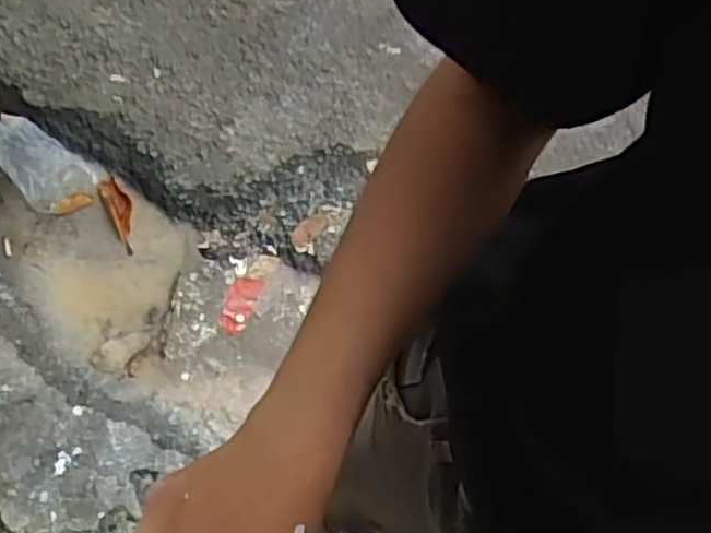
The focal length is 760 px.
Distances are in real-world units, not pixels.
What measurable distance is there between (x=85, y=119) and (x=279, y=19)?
45.1 cm

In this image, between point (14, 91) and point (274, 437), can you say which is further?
point (14, 91)

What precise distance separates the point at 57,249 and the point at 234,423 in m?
0.461

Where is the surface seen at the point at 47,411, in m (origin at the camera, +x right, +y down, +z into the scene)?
(-0.527, 0.247, 1.224)

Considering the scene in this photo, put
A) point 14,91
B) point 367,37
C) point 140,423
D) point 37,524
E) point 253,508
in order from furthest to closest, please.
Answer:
1. point 367,37
2. point 14,91
3. point 140,423
4. point 37,524
5. point 253,508

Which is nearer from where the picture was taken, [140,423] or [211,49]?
[140,423]

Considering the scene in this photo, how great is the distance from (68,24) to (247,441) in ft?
4.622

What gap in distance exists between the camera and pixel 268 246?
1.418 m

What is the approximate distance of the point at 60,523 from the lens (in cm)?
112.9

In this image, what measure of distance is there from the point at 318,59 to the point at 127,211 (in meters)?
0.495

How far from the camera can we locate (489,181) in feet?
1.161

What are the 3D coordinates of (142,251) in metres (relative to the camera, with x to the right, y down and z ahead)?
(-0.401, -0.027, 1.374)

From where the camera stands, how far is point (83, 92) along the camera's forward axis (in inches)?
56.63

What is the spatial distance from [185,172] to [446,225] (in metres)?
1.144

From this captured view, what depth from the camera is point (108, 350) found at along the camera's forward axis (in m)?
1.301

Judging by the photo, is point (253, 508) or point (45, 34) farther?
point (45, 34)

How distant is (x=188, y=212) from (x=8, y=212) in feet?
1.121

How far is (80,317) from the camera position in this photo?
1317 millimetres

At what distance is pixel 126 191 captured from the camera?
1.409 metres

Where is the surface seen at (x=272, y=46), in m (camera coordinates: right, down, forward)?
(-0.178, -0.446, 1.558)

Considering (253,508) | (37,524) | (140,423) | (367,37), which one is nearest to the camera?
(253,508)

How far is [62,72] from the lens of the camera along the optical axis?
1440 millimetres

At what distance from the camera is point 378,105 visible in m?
1.545
